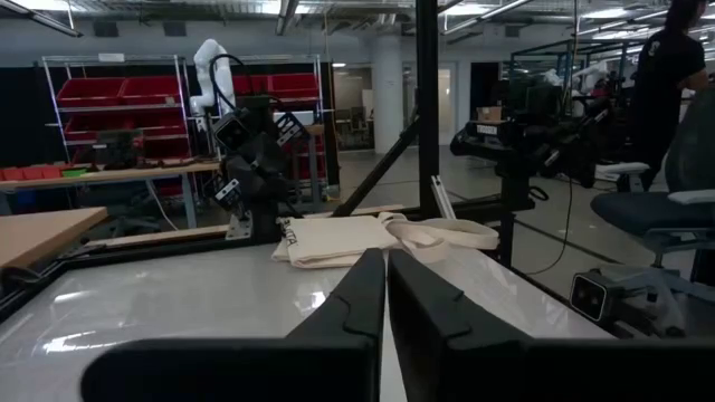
**Question:** I'd like the distance from the camera to the point at (436, 379). Use meters. Digits only.
**Answer:** 0.066

**Question:** Give the depth of the tote bag at (345, 237) relative to the camera. Use meters. Digits only.
**Answer:** 0.662

**Question:** How far away from the viewer does the point at (389, 353) sit? Use meters. Digits only.
**Answer:** 0.388

**Question:** Give me the range from the camera to the point at (175, 190). Use meters. Digits only.
**Answer:** 2.365

**Question:** What's the distance to the point at (608, 306) from the camera position? Use meters. Digits only.
**Answer:** 0.418

**Question:** What's the camera's distance to the point at (137, 328)? Use meters. Digits only.
**Answer:** 0.457

**Question:** From where this photo was taken, how far away is the point at (356, 309)? Use meters. Digits only.
**Answer:** 0.068

